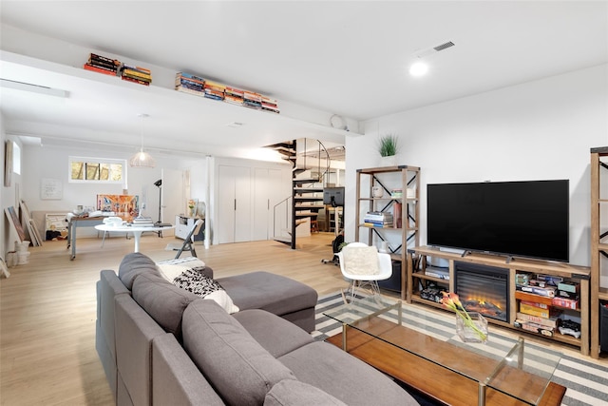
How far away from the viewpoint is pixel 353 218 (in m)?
5.20

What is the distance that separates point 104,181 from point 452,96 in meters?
9.24

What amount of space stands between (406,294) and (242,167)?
5.67 metres

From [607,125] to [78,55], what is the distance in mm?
4827

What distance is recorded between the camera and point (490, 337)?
6.56 ft

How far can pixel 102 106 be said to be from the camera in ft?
13.6

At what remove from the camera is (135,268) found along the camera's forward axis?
2.06m

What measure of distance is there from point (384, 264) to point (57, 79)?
13.2 feet

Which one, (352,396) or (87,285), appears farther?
(87,285)

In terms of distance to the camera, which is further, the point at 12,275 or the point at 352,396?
the point at 12,275

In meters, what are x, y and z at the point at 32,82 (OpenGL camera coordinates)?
(-2.91, 1.29, -3.20)

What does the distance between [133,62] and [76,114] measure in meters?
2.62

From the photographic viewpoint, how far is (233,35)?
2.41 metres

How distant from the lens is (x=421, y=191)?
13.7ft

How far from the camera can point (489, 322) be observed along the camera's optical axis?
304 cm

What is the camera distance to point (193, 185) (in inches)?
347

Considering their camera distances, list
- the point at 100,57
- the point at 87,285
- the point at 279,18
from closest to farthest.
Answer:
the point at 279,18, the point at 100,57, the point at 87,285

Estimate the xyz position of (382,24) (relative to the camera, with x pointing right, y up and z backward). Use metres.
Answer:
(0.58, 1.33, -2.23)

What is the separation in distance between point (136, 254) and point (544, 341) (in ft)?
12.0

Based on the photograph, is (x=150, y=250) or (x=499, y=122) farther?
(x=150, y=250)

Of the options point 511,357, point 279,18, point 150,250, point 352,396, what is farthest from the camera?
point 150,250

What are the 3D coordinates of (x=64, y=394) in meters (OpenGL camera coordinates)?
(-1.51, -1.20, -1.88)

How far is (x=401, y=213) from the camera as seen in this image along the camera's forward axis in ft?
13.4
